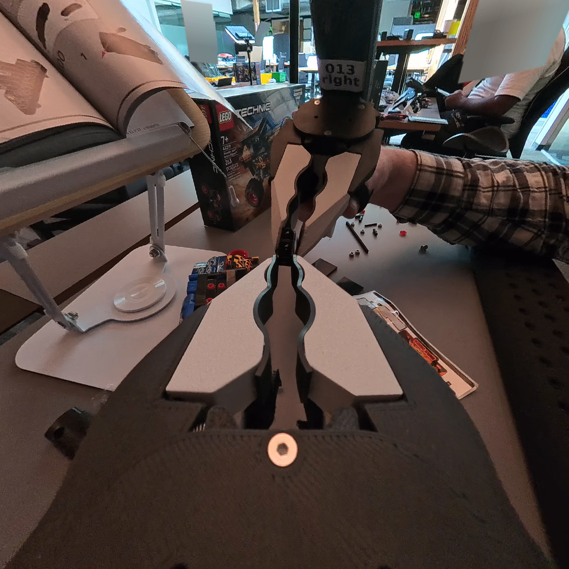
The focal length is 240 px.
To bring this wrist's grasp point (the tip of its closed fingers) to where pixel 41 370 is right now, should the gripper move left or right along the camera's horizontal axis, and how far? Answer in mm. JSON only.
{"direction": "left", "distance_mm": 242}

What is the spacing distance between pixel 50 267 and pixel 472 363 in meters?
0.574

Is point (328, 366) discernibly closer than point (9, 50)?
Yes

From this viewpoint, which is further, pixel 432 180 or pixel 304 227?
pixel 432 180

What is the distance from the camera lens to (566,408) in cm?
19.0

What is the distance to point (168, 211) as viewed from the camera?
496 mm

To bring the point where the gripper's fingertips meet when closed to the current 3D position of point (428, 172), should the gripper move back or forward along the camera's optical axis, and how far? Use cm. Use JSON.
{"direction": "forward", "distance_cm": 13.7}

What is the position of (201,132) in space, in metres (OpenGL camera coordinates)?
(-0.098, 0.181, -0.285)

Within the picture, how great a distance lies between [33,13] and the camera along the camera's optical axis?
0.550 feet

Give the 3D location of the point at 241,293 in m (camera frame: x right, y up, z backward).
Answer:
(-0.018, -0.004, -0.101)

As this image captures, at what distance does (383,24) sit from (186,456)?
239.82 inches

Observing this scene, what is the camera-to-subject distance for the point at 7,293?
32.6 cm

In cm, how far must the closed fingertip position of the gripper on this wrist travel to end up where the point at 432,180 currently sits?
25.3

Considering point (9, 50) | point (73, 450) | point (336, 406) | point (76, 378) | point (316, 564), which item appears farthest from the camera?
point (76, 378)

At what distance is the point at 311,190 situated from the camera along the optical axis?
230 mm

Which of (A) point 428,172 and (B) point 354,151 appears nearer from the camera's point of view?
(B) point 354,151

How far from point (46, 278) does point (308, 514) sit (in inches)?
18.40

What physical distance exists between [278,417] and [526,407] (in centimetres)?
20.7

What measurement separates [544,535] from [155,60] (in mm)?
430

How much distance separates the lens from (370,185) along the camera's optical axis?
0.259 m

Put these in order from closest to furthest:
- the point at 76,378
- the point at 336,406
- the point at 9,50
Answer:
the point at 336,406
the point at 9,50
the point at 76,378

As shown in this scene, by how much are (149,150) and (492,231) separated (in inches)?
15.85

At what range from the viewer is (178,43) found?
447.3 centimetres

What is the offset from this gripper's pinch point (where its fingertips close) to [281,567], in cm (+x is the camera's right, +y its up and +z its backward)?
(-0.1, -5.8, 11.5)

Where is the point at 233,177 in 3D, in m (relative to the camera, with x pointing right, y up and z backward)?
(-0.082, 0.170, -0.379)

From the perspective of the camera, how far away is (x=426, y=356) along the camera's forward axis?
0.808 feet

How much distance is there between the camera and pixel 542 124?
11.251ft
